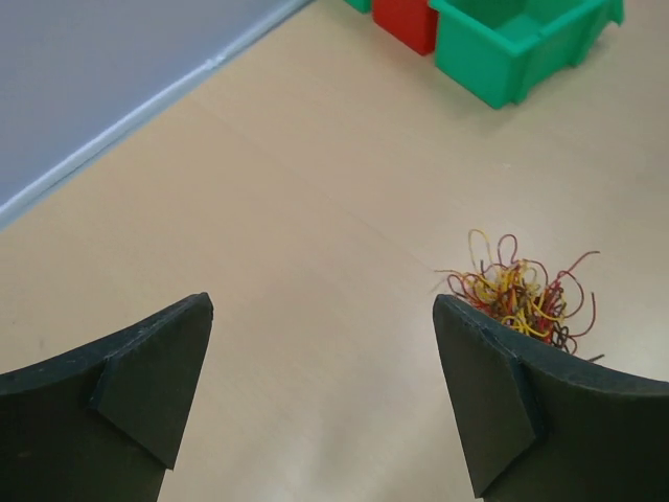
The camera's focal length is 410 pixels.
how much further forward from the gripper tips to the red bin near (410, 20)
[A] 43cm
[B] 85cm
A
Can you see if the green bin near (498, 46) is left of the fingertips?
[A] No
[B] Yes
A
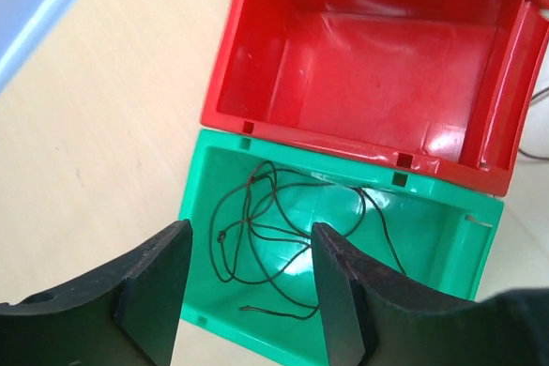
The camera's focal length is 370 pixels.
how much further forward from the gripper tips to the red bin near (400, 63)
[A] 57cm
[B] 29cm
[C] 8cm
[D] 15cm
D
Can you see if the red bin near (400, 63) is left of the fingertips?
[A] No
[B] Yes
A
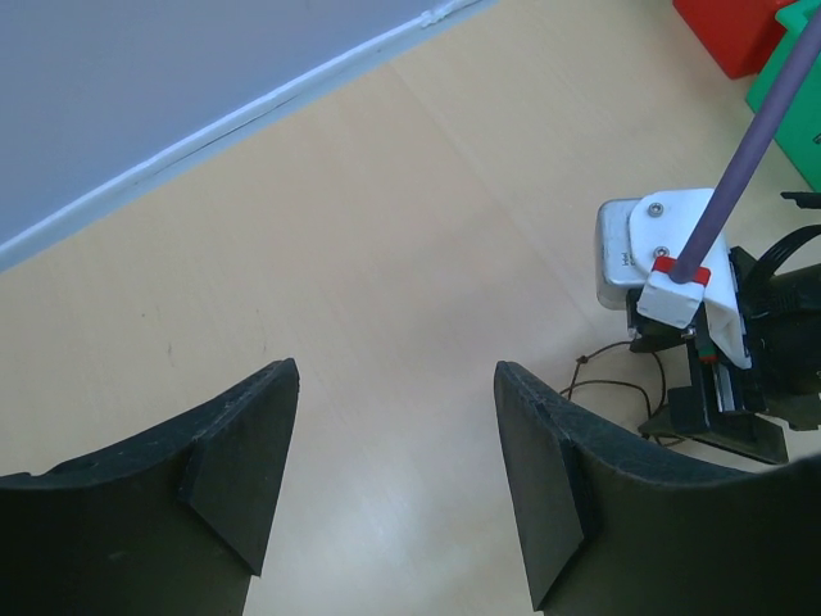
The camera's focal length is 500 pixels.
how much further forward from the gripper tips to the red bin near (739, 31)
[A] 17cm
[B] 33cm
B
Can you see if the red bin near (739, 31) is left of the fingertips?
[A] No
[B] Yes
A
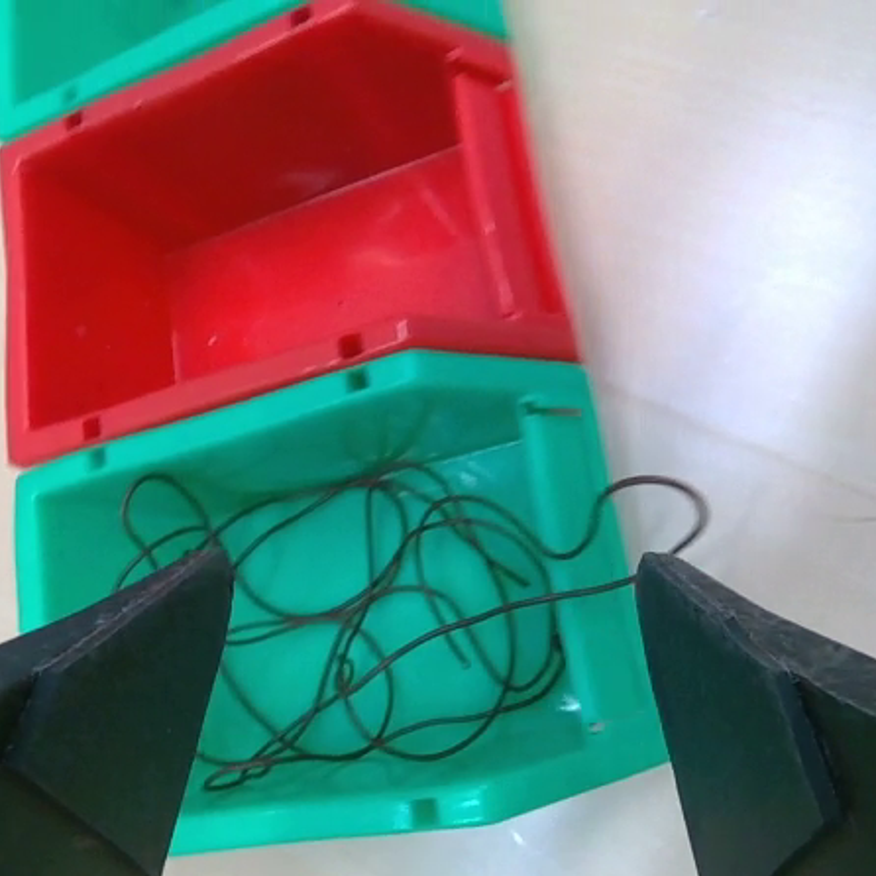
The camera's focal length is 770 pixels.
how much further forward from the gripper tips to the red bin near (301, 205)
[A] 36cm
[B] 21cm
B
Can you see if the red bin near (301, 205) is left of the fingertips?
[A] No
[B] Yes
B
